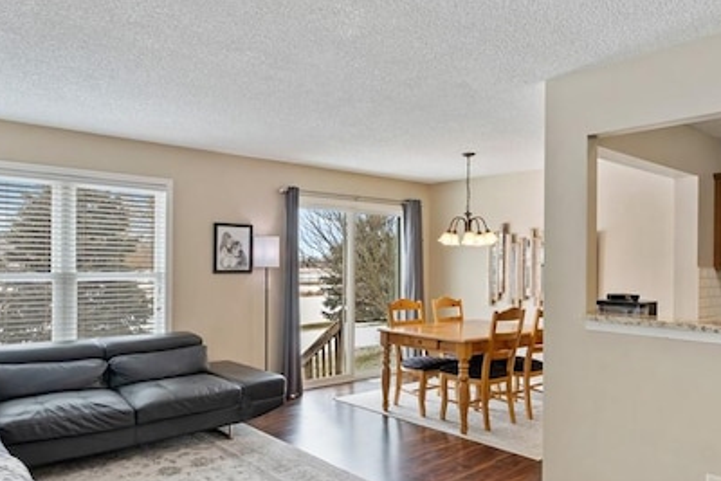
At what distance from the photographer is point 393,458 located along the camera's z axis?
148 inches

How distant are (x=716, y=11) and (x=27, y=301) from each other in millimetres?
4790

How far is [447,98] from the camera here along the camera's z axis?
3.56m

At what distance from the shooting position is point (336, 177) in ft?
20.6

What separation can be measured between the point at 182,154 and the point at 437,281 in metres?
3.54

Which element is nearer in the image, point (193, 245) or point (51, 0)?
point (51, 0)

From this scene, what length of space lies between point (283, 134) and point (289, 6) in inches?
90.1

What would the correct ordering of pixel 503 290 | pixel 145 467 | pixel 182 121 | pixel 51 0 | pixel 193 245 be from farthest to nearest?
pixel 503 290, pixel 193 245, pixel 182 121, pixel 145 467, pixel 51 0

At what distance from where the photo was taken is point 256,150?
17.2 ft

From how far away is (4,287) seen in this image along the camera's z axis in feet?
14.0

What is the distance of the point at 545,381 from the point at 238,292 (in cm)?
332

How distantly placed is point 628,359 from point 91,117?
3.92 metres

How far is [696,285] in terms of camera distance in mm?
4065

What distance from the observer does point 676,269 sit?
4175mm

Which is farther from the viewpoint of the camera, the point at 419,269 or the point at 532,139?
the point at 419,269

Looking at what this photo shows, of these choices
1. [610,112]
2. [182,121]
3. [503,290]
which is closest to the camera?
[610,112]

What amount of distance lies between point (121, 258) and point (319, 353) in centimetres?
240

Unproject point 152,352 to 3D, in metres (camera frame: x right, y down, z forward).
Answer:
(-1.64, 0.89, 4.37)

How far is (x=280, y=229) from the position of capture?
5792 millimetres

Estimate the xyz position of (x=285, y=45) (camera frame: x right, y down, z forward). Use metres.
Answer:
(-0.36, -0.95, 2.76)

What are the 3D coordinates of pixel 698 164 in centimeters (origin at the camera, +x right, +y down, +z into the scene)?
(251, -56, 403)

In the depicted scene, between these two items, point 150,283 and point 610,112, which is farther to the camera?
point 150,283

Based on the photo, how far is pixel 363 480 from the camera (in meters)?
3.37
